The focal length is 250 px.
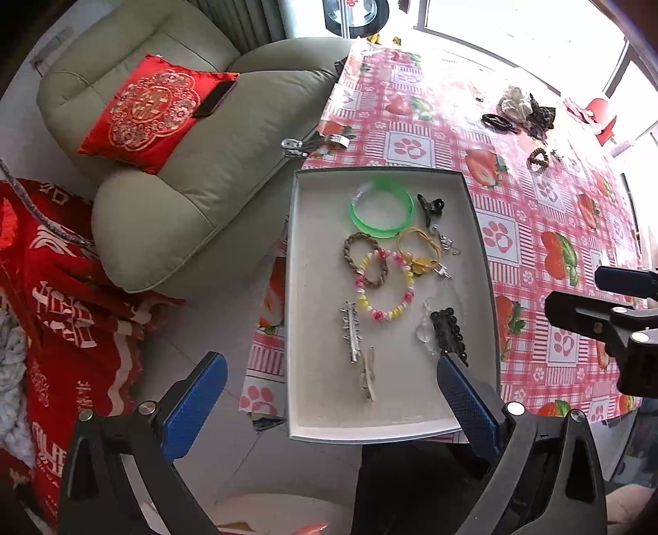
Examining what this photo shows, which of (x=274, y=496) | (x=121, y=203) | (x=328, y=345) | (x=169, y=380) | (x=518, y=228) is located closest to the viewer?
(x=328, y=345)

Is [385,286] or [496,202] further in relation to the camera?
[496,202]

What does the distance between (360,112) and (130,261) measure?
53.1 cm

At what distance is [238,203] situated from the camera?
0.53m

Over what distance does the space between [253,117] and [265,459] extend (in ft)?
3.43

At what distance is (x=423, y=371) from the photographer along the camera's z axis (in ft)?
0.79

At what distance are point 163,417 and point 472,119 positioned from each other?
0.55 meters

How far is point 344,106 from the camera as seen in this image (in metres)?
0.37

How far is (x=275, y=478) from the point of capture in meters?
0.68

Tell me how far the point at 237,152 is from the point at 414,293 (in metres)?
0.48

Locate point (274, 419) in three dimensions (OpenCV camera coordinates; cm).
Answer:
(-6.2, 14.8, 23.9)

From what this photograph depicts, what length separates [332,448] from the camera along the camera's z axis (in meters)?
0.71

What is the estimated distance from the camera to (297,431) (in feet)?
0.71

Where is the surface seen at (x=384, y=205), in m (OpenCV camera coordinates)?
(0.064, -0.092, 0.296)

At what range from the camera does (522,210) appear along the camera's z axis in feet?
0.95

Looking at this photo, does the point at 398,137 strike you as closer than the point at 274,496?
Yes

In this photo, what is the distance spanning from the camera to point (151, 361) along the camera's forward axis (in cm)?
80.3
